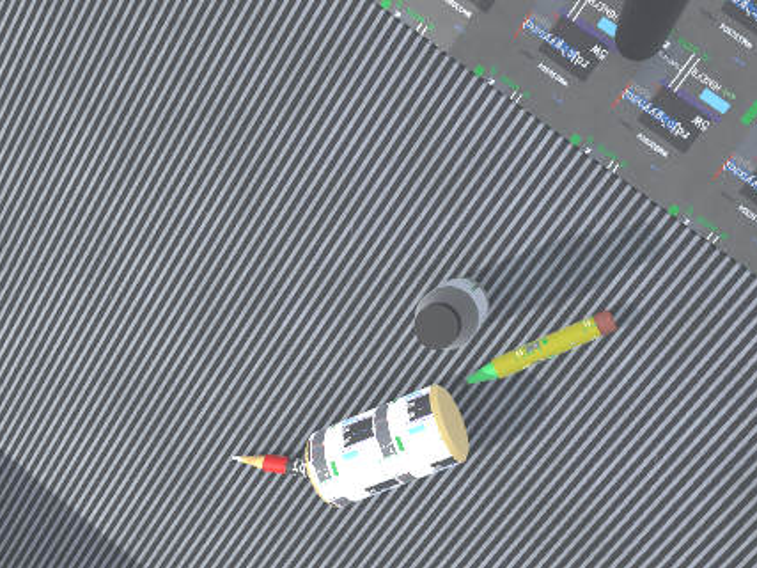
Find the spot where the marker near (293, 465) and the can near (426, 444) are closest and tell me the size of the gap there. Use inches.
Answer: 0.4
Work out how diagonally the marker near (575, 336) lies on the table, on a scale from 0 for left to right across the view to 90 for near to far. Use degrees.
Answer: 27
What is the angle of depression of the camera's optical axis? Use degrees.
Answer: 73
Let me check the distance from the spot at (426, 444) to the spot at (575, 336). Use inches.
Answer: 5.6
